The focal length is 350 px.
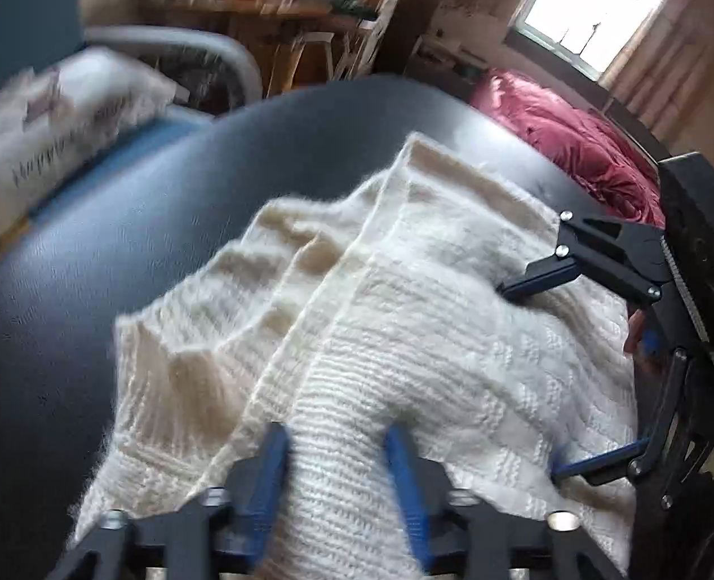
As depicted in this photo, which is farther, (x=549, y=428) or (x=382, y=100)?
(x=382, y=100)

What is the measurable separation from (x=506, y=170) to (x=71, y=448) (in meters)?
0.490

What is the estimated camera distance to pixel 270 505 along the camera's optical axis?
75 mm

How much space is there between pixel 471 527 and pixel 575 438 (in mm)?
132

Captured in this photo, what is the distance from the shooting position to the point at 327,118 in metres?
0.326

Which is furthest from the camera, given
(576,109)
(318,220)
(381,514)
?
(576,109)

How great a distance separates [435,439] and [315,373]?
0.180 ft

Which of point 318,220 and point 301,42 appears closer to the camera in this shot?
point 318,220

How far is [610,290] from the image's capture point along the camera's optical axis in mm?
169

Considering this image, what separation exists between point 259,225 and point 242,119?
15.7 centimetres

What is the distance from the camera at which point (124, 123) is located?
48.1cm

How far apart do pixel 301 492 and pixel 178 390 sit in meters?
0.062

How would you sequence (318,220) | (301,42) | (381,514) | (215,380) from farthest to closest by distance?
(301,42) > (318,220) > (215,380) > (381,514)

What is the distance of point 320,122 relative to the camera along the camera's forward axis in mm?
316

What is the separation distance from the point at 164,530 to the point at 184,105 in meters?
0.803

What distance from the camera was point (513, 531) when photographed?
0.201ft

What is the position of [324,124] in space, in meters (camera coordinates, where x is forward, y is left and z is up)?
(0.314, 0.029, 0.164)

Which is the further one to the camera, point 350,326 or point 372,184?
point 372,184

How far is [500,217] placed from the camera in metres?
0.247

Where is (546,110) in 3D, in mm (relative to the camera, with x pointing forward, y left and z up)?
(939, -644, 631)

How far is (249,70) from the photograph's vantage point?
51.7cm

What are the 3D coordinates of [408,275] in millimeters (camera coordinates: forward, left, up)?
(170, -25, 7)

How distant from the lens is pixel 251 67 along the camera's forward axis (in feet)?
1.706
